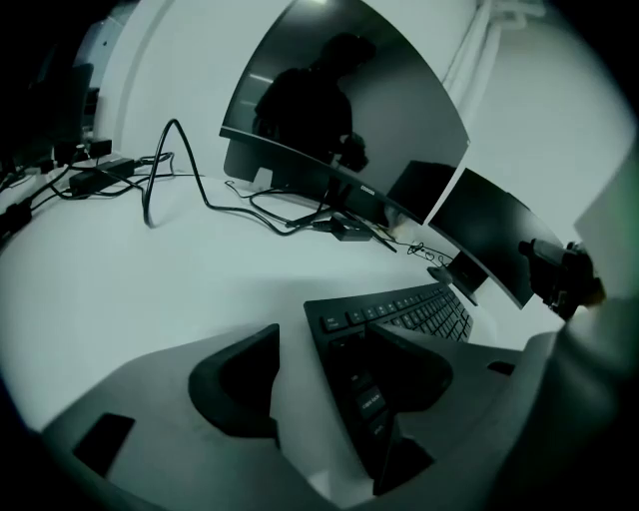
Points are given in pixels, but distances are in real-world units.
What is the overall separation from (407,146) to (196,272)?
444 mm

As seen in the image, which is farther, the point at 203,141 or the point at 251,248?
the point at 203,141

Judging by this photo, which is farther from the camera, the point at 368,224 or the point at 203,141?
the point at 368,224

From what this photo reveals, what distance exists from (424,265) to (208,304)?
0.58 m

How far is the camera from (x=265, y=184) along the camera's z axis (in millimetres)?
321

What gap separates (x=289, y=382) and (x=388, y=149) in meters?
0.40

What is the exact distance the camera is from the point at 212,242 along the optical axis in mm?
147

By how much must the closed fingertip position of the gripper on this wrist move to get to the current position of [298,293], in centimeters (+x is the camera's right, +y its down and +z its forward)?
(-3.2, -1.3, 3.9)

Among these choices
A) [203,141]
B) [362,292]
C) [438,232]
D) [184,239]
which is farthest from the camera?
[438,232]

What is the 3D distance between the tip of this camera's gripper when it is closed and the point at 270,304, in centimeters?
5.7

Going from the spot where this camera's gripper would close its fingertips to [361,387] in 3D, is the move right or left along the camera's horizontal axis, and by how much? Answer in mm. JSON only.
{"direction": "right", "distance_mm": 17}

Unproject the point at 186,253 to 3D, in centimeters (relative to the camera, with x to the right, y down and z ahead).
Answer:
(-13.4, -0.2, 11.9)

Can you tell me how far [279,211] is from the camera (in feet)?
0.92

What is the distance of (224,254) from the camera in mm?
143

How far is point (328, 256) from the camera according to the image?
233mm

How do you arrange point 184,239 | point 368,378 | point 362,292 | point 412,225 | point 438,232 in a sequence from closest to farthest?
point 368,378 → point 184,239 → point 362,292 → point 412,225 → point 438,232

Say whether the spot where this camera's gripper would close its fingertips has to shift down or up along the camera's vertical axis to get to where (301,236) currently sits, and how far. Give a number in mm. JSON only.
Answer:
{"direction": "up", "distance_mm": 84}

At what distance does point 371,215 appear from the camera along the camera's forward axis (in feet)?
1.68

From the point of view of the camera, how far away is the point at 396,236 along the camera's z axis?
0.51 meters

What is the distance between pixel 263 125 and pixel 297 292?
25.0cm

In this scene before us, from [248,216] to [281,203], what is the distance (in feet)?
0.37

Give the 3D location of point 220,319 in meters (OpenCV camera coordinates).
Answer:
(-0.076, 0.049, 0.094)

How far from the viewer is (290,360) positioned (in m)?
0.10

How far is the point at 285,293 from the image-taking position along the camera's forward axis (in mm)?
142

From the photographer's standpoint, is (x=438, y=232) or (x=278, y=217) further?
(x=438, y=232)

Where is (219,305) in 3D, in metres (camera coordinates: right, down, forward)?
(-0.081, 0.041, 0.102)

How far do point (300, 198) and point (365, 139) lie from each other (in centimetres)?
21.6
